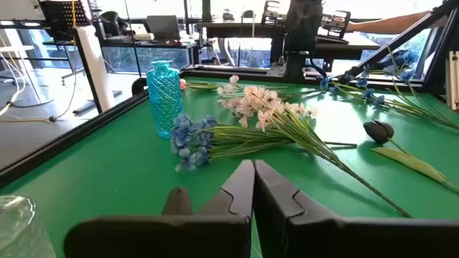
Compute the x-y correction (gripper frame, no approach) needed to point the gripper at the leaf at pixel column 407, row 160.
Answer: Go 9.9 inches right and 4.1 inches down.
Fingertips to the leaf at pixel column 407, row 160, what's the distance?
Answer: It's 13.6 inches.
